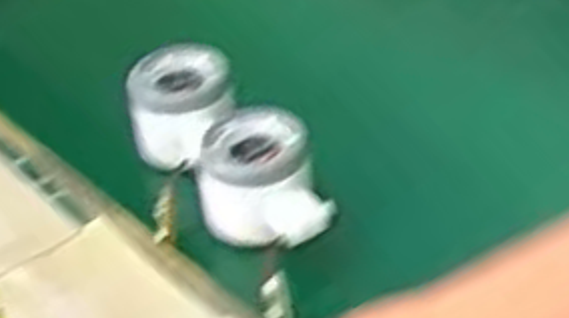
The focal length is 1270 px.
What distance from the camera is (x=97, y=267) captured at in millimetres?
689

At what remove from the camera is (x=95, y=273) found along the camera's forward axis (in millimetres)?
690

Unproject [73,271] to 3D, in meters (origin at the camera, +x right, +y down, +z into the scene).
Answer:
(-0.115, 0.061, 0.686)

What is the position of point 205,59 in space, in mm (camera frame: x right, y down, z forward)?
(-47, -59, 747)

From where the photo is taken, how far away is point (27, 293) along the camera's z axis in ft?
2.225

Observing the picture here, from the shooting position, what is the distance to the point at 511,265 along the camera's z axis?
0.167 metres

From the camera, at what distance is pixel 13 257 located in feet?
2.213

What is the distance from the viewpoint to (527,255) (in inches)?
6.56

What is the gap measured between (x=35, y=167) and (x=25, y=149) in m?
0.025

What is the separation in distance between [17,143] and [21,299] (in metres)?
0.120

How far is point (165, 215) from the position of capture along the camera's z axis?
2.239 feet

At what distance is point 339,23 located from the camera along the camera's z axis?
4.743 ft

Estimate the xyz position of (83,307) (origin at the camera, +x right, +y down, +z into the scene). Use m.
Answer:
(-0.111, 0.082, 0.695)

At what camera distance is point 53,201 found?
71.1 centimetres
